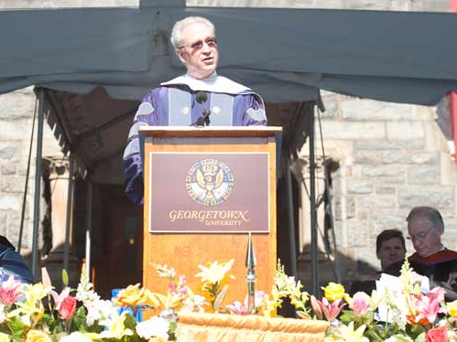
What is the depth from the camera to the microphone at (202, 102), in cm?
644.2
